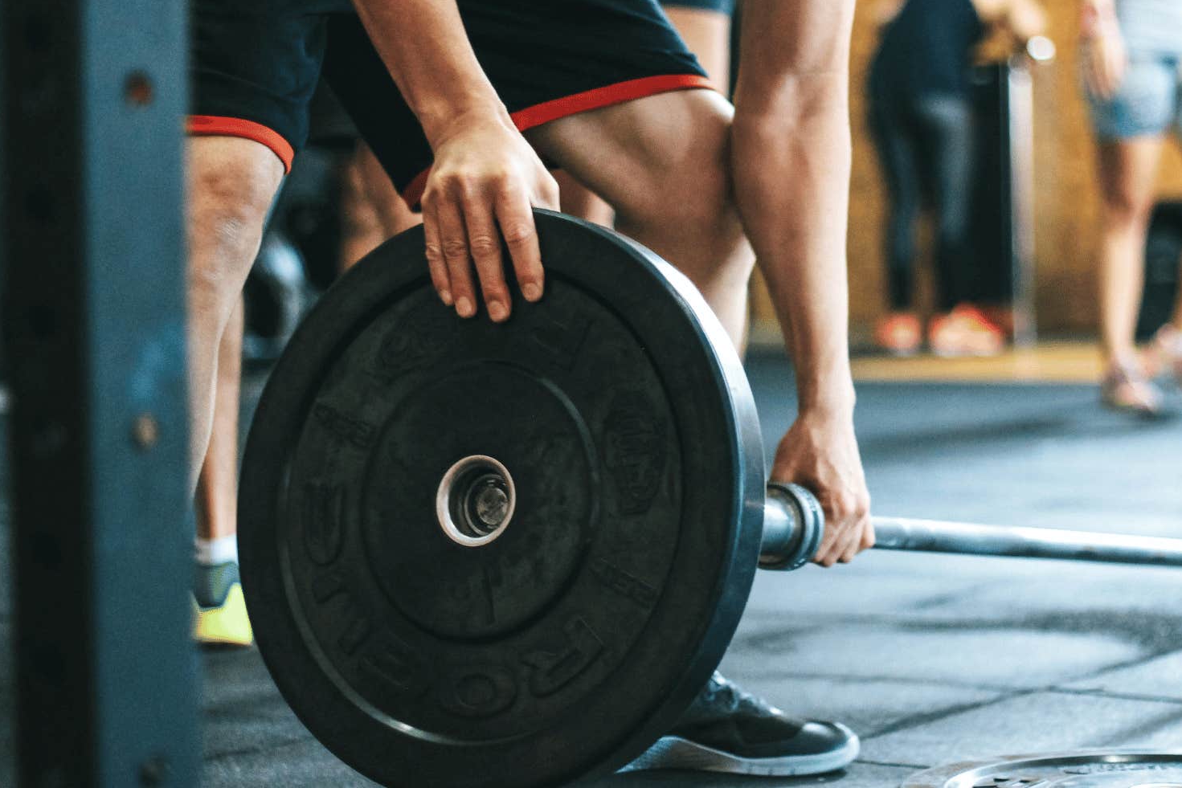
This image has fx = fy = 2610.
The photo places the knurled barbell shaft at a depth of 3.03 metres.
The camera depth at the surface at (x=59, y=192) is 1.90 metres.
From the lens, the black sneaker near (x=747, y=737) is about 2.79 metres away.
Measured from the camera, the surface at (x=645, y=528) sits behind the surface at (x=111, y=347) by 0.49 metres.
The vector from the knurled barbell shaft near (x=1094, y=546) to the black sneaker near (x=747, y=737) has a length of 0.50 metres.
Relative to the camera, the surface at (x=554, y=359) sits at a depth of 2.45 metres.
